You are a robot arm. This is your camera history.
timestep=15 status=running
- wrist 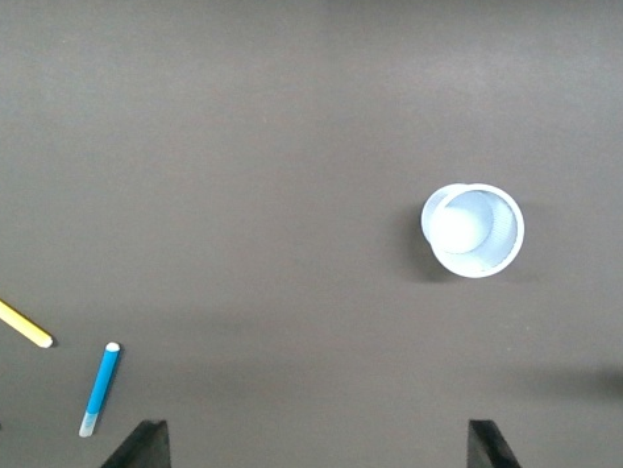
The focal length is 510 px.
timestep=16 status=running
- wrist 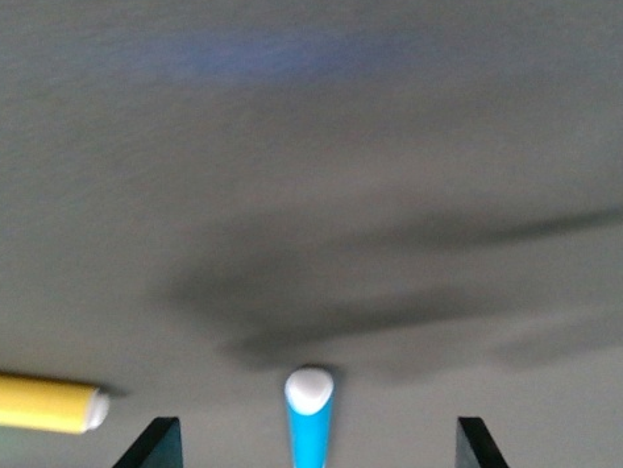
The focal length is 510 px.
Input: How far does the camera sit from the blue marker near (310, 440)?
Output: 18.2 cm
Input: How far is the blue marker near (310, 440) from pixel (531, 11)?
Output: 15.8 cm
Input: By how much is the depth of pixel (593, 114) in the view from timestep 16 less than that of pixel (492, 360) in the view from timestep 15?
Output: 51.1 cm
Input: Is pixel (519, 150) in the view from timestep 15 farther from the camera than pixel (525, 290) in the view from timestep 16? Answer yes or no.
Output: Yes
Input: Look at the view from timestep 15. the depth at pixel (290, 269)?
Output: 60.2 cm
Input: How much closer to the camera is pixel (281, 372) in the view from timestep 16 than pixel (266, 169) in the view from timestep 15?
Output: 42.8 cm
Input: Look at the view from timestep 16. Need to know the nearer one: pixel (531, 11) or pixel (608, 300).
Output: Pixel (531, 11)
